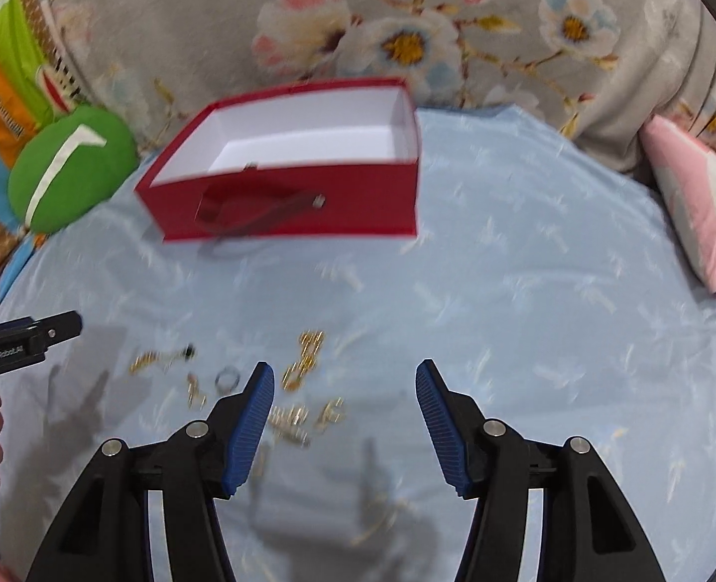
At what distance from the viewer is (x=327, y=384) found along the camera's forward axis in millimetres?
215

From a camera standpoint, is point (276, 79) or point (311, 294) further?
point (276, 79)

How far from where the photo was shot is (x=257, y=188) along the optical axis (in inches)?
11.15

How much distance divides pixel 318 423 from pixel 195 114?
0.64 m

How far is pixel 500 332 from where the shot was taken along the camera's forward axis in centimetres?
23.5

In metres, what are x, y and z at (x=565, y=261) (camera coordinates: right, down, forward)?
(0.231, -0.032, 0.287)

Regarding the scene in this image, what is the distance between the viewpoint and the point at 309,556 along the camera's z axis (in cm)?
13.1

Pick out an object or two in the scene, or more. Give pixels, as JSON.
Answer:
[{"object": "grey floral blanket", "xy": [393, 23]}, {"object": "pink pillow", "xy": [697, 202]}]

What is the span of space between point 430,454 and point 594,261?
29.5cm

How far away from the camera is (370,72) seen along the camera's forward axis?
1.447ft

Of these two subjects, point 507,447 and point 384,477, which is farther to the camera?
point 384,477

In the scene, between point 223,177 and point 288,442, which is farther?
point 223,177

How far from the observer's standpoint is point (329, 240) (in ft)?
1.07

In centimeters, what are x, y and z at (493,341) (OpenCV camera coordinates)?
(11.0, 4.0, 23.0)

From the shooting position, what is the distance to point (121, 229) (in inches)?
15.37

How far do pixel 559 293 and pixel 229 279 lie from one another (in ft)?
1.09

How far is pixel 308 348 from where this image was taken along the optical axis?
0.777 ft

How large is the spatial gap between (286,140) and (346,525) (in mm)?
512
